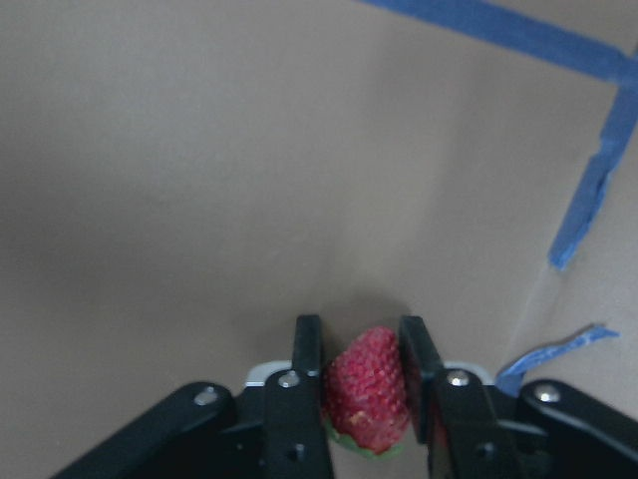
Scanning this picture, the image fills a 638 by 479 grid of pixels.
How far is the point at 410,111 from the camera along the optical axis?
0.135m

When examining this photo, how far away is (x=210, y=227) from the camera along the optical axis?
141 millimetres

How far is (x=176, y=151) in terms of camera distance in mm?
134

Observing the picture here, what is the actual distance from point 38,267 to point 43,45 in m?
0.064

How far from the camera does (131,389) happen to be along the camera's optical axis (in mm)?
155

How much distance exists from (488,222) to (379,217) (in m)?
0.035

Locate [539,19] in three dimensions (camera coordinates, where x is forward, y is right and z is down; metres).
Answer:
(0.130, 0.059, -0.061)

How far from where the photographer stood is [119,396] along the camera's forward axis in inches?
6.14

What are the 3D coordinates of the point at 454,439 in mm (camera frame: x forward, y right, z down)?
(87, 24, 38)

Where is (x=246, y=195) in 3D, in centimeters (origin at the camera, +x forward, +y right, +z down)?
(13.9, -2.4, -1.3)

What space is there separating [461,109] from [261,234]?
69 mm

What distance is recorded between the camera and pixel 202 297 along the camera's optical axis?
147 millimetres

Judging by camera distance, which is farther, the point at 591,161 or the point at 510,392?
the point at 510,392

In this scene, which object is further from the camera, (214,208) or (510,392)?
(510,392)

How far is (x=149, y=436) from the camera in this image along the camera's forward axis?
9.3 cm

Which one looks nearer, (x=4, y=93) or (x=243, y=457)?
(x=243, y=457)

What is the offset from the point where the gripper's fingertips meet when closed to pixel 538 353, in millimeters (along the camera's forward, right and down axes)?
(1, 62, 1)

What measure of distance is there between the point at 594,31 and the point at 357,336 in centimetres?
11.5

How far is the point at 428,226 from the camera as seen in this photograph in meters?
0.145

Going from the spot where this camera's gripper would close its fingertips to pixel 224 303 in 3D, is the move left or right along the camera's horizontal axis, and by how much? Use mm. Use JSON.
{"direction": "left", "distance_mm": 44}

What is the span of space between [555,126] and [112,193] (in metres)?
0.133

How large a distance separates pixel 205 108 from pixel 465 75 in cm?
7.4

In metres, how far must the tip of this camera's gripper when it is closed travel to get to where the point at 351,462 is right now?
0.044

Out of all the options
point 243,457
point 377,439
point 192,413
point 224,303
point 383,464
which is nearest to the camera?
point 243,457

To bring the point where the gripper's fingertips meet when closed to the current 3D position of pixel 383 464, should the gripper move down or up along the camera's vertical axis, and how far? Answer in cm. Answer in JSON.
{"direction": "down", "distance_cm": 4.4}

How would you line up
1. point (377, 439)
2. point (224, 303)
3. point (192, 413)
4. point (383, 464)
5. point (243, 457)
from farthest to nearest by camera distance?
point (383, 464)
point (224, 303)
point (377, 439)
point (192, 413)
point (243, 457)

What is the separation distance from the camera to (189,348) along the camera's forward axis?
0.498 ft
